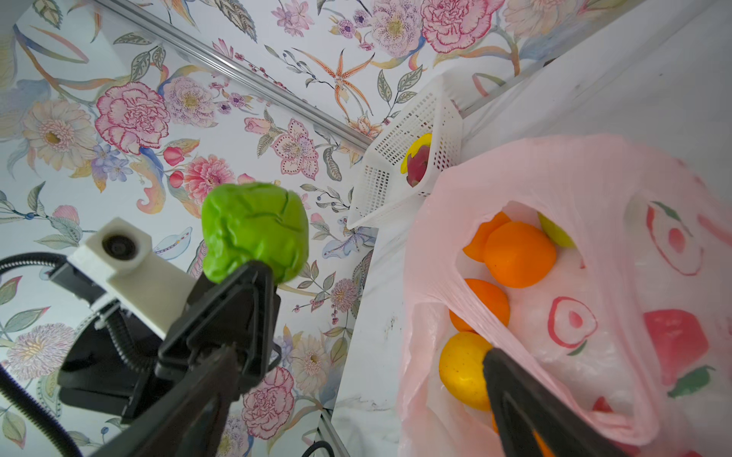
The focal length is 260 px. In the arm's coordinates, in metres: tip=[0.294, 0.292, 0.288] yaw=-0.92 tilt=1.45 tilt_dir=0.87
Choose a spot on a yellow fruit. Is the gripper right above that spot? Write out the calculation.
Yellow fruit: pixel (461, 368)
Going straight down, the gripper lands: below the image
Error right in the image ≈ -0.133 m
Error up in the image ≈ 0.081 m
Image right, in the arm's axes = (cos(yaw), sin(yaw)) = (cos(-0.92), sin(-0.92)) = (0.606, -0.796)
Image up, in the arm's axes = (-sin(yaw), cos(yaw)) = (0.796, 0.606)
Move = error right × image right + error up × image up = -0.133 × (0.606, -0.796) + 0.081 × (0.796, 0.606) = (-0.016, 0.155) m
New position = tip + move = (0.294, 0.292) + (-0.016, 0.155) = (0.278, 0.447) m
Length of the move = √((-0.016)² + 0.155²) = 0.156 m
Lined up (within 0.02 m)? 0.156 ≥ 0.02, so no
